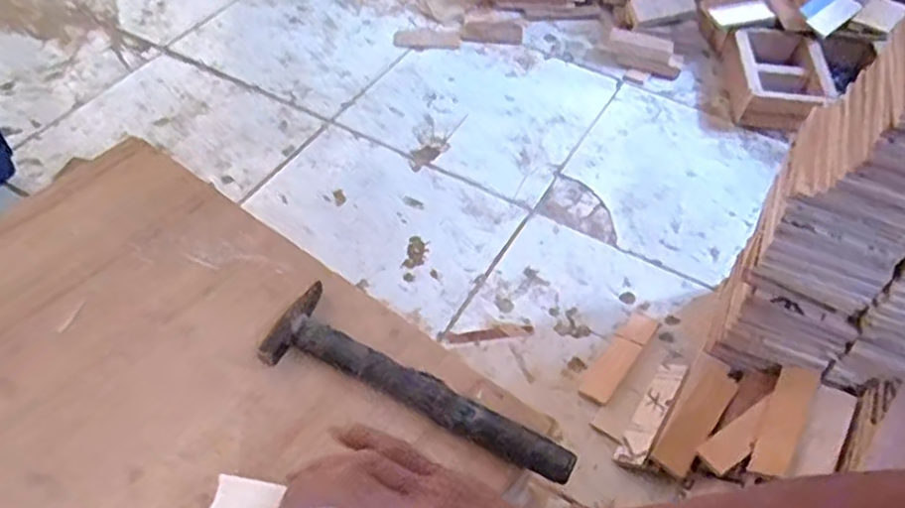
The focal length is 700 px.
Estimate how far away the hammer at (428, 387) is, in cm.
52.2
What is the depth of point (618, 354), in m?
0.727
